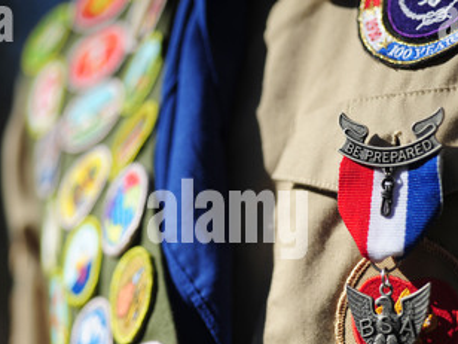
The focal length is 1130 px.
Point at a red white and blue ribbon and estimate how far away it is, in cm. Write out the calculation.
Position in the image: (403, 194)
Opposite edges: (373, 261), (418, 122)
Size in pixels = √((418 - 373)² + (261 - 122)²) = 146 px
True size ≈ 4.8 cm
Distance from the camera = focal length · true size / size in pixels = 1130 · 4.8 / 146 = 37.2 cm
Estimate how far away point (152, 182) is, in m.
0.469
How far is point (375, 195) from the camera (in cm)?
37.9
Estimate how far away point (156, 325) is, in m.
0.440
